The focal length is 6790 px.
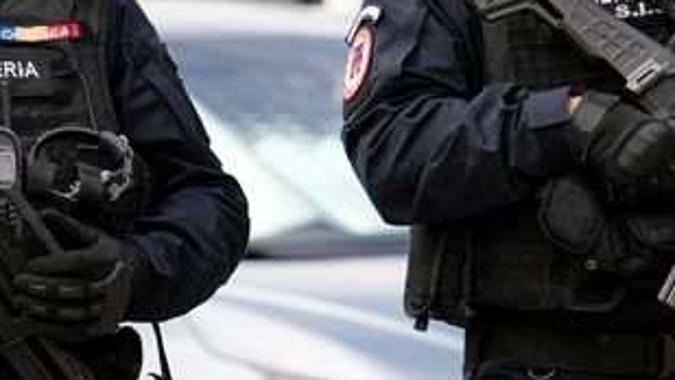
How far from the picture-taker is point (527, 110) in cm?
977

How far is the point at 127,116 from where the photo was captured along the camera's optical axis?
9.83 meters

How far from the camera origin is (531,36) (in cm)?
1009

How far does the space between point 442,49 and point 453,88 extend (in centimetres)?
6

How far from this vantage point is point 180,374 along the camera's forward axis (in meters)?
12.8

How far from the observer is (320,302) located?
13.1 metres

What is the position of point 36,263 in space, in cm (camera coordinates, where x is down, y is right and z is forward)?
(10, -41, 928)

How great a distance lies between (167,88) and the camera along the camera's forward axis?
9849mm

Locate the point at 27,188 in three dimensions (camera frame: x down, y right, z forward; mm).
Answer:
(-1, -432, 9458)

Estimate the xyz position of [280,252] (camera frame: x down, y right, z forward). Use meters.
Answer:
(0.13, -0.12, 13.84)

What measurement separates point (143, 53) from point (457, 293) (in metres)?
0.59

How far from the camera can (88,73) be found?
31.9 ft

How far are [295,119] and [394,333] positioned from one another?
1902 millimetres

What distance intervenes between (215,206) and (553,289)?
51cm

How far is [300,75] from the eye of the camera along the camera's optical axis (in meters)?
14.9

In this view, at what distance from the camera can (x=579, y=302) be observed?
988cm
